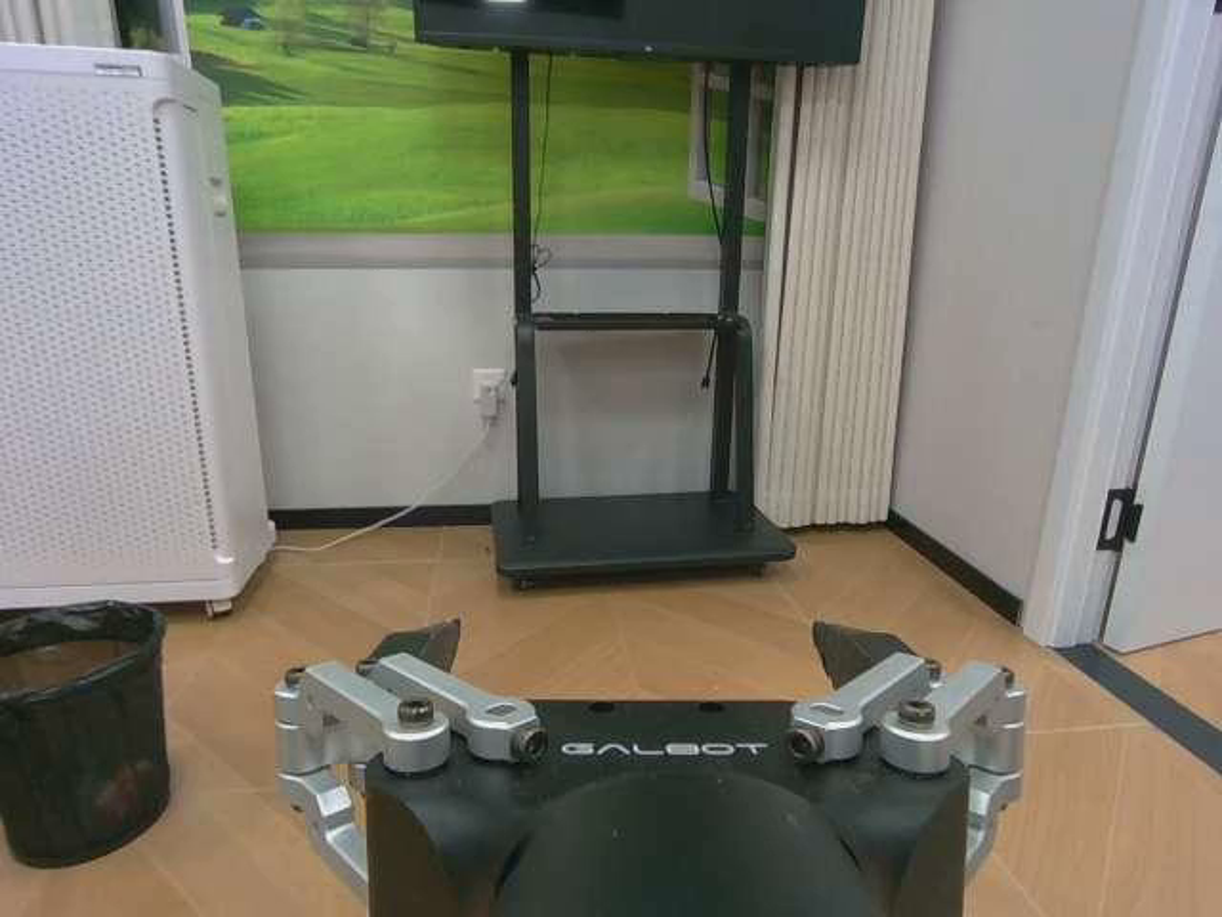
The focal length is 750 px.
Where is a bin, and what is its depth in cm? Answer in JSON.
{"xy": [77, 725], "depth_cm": 88.5}
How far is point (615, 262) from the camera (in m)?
1.934
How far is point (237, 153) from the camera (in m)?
1.750
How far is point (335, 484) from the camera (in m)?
2.010
